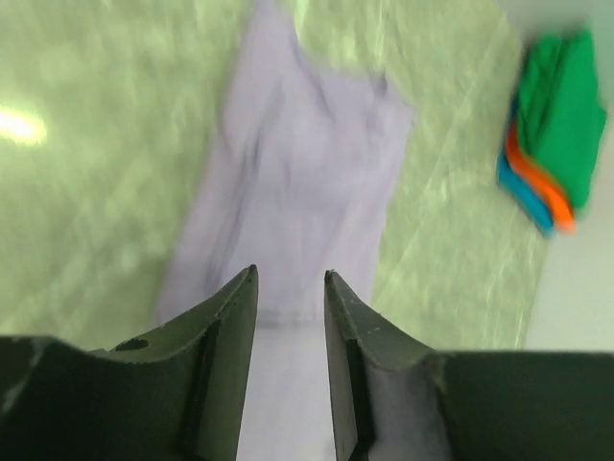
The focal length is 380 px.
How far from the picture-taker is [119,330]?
0.898ft

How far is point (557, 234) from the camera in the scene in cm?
72.1

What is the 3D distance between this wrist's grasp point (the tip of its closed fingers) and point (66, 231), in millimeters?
182

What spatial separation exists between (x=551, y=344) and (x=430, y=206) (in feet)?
1.393

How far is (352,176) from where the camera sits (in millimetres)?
390

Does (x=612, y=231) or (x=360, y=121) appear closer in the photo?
(x=360, y=121)

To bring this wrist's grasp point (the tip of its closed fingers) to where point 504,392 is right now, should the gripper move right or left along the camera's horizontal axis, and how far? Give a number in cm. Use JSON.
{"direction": "right", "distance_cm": 2.3}

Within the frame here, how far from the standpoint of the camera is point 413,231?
0.460 m

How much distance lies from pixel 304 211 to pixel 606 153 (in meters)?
0.684

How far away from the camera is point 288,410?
0.377m

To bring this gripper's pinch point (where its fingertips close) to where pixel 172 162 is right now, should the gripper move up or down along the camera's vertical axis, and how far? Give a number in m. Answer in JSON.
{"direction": "up", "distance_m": 0.070}

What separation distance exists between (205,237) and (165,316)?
6.9cm

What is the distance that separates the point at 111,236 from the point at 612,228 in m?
0.794

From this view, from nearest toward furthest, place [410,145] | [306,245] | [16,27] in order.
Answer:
[16,27] < [306,245] < [410,145]

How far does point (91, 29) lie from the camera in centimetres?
24.1

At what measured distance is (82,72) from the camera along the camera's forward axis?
0.241 m

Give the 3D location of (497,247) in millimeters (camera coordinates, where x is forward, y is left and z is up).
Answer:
(587, -302, -23)

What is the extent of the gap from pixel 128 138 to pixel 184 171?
45 millimetres

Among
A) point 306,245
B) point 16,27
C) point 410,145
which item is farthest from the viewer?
point 410,145

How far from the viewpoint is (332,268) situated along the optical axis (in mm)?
388

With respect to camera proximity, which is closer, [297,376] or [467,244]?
[297,376]

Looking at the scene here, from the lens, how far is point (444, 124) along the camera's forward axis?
1.545 ft

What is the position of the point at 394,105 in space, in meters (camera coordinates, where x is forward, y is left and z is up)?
(0.414, -0.098, 0.141)

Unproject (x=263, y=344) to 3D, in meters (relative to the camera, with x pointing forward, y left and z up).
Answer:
(0.349, 0.039, -0.103)

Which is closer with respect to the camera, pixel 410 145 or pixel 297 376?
pixel 297 376

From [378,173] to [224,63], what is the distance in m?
0.197

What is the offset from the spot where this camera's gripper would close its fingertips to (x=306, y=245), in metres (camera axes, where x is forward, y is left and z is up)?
(0.216, -0.007, 0.006)
